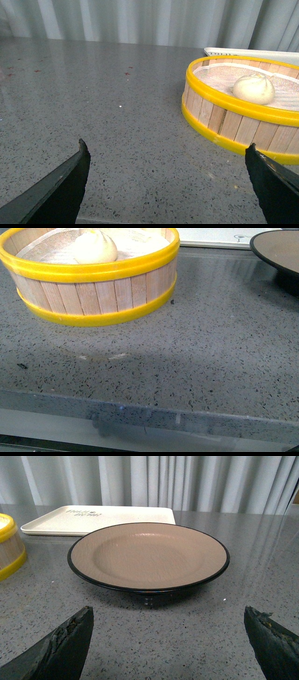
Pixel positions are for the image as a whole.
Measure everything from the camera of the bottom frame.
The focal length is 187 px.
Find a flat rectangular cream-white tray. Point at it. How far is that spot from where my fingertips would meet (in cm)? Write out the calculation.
Where the fingertips would meet: pixel (164, 611), depth ≈ 10.0 cm
Flat rectangular cream-white tray: pixel (93, 519), depth ≈ 56.3 cm
Ahead = object depth − fingertip depth = 56.3 − 10.0 = 46.3 cm
Right of the fingertips ≈ -17.8 cm
Down from the fingertips ≈ -17.8 cm
Straight-line distance = √(ahead² + right² + down²) = √(46.3² + (-17.8)² + (-17.8)²) = 52.7 cm
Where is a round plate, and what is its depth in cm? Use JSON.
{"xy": [149, 554], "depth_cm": 31.1}
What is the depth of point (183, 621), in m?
0.211
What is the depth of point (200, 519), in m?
0.592
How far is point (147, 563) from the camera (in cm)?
29.0
